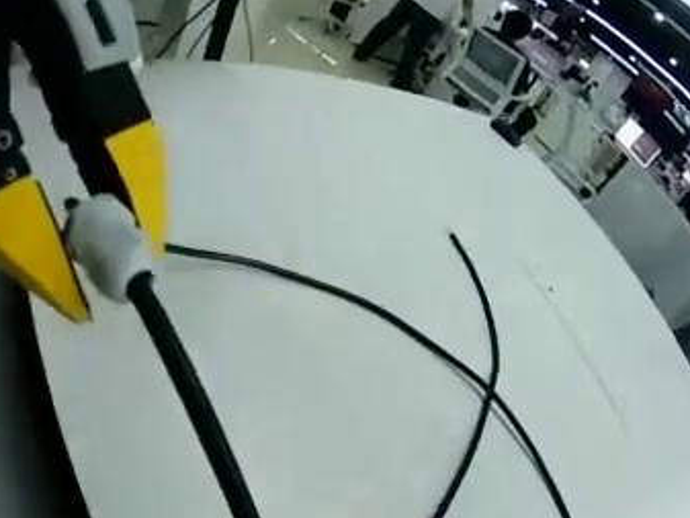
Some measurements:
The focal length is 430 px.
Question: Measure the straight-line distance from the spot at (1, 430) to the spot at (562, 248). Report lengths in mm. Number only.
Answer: 799

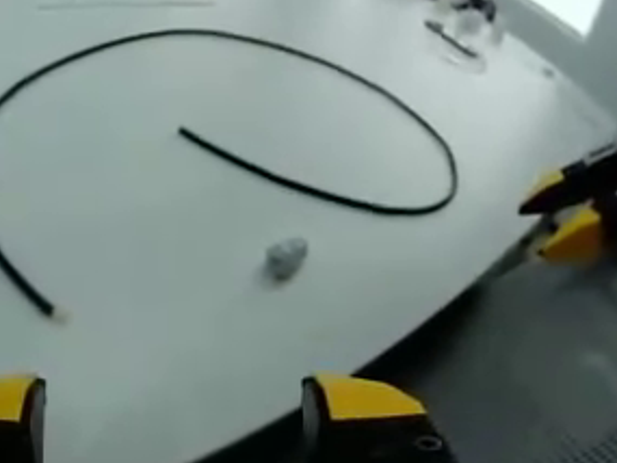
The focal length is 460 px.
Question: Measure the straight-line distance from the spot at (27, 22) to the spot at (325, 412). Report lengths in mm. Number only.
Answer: 562

